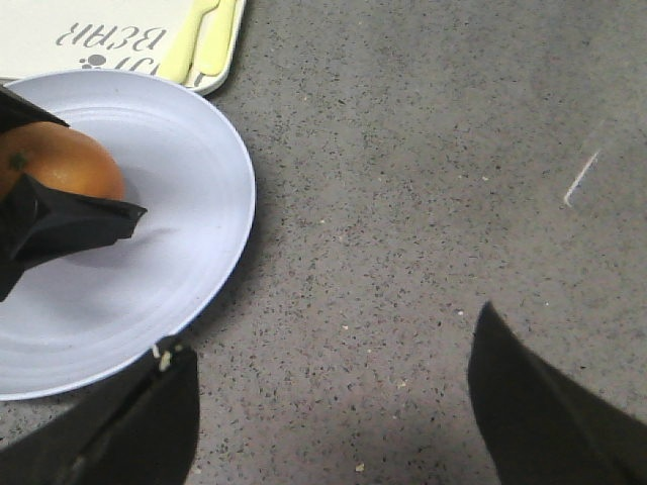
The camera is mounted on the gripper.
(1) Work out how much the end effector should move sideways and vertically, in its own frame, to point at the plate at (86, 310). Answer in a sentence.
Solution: The in-plane displacement from the gripper axis to the plate at (86, 310) amounts to 0.138 metres left and 0.073 metres down.
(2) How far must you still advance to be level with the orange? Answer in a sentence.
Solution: Moving straight along its axis, the tool tip reaches the level of the orange after 0.162 metres.
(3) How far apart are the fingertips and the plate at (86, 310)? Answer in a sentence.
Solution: The plate at (86, 310) lies roughly 0.219 metres from the fingertips.
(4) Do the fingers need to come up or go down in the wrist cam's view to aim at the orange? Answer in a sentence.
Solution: Judging by the wrist camera, the tool tip reaches alignment with the orange by moving up.
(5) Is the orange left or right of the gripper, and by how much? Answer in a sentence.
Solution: The sideways correction needed to align the end effector with the orange is 0.140 metres left.
